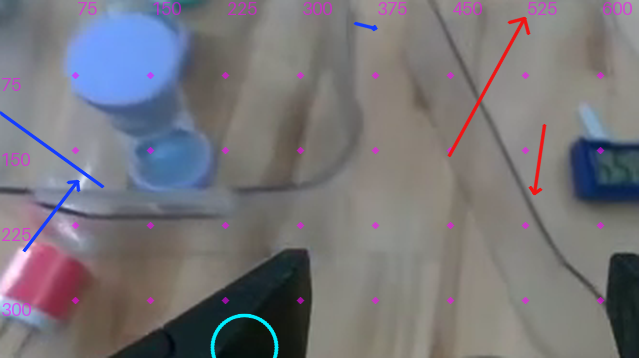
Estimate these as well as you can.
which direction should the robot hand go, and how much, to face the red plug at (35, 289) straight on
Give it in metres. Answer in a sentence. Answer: Go 0.176 m left and 0.089 m down.
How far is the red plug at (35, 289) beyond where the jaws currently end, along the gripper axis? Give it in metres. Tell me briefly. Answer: 0.150 m or so.
